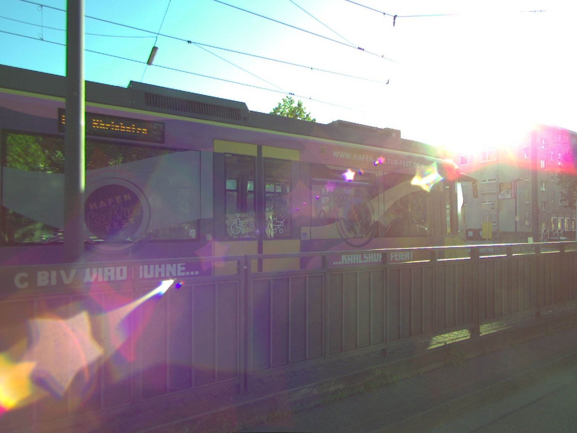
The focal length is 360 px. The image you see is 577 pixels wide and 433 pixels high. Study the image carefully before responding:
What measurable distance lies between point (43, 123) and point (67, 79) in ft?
8.16

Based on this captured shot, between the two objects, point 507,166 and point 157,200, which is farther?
point 507,166

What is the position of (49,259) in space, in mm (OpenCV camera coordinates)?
(-2795, 478, 4045)

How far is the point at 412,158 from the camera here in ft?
25.0

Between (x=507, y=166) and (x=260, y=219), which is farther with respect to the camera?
(x=507, y=166)

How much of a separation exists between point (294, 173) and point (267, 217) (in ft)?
2.80

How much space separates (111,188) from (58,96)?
2.52 metres

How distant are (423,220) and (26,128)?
24.1ft

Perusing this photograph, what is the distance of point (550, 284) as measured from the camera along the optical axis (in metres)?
5.06

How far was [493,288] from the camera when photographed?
429cm

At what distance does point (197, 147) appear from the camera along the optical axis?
16.5 ft

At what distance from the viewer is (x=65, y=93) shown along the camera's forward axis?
81.3 inches

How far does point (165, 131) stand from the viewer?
482 cm

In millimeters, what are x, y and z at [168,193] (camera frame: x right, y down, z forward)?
(-1647, -297, 4801)

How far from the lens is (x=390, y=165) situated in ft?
23.8

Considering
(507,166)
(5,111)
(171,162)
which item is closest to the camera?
(5,111)

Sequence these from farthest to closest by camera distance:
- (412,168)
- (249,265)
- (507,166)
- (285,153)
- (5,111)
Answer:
(507,166)
(412,168)
(285,153)
(249,265)
(5,111)

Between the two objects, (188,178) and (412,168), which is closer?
(188,178)

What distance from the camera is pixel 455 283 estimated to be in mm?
3917

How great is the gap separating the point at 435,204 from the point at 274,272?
4.42 meters

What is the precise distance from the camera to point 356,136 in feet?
23.1

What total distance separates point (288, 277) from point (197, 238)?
169 centimetres

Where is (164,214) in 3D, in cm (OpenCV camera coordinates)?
(-168, -2, 478)
